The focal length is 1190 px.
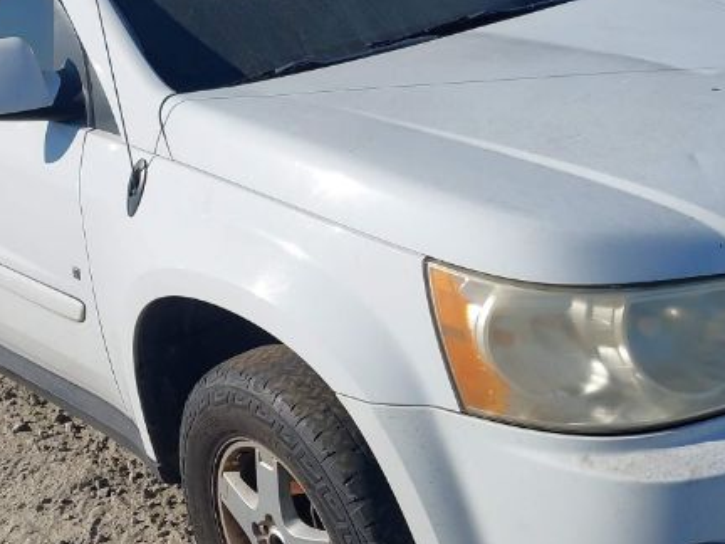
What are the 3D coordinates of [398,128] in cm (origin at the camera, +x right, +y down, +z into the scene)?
(7, -28, 227)

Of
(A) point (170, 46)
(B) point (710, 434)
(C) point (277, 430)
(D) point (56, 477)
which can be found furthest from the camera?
(D) point (56, 477)

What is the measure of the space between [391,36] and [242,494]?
1.17 metres

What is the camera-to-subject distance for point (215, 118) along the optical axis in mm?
2404

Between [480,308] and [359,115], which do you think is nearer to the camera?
[480,308]

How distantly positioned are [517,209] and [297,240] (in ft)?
1.40

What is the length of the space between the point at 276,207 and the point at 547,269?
1.89 ft

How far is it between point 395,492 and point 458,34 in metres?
1.34

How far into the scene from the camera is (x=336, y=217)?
209 cm

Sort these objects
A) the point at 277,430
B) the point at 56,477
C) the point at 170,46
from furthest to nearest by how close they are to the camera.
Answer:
the point at 56,477 → the point at 170,46 → the point at 277,430

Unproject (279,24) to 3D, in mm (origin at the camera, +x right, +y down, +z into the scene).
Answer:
(-200, -597, 2839)

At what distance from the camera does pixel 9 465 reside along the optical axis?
381 cm

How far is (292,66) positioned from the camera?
2.70 metres

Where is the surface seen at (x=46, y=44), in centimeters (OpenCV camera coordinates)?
(-77, -56, 289)

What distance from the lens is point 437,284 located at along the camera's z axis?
194cm

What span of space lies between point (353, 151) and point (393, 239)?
0.25 metres

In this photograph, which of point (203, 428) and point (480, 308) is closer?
point (480, 308)

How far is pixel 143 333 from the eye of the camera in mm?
2616

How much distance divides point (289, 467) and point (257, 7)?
3.92 feet

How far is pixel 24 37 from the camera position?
298cm

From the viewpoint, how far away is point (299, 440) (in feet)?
7.12

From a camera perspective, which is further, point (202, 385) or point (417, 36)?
point (417, 36)

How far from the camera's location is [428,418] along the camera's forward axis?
1.96 metres
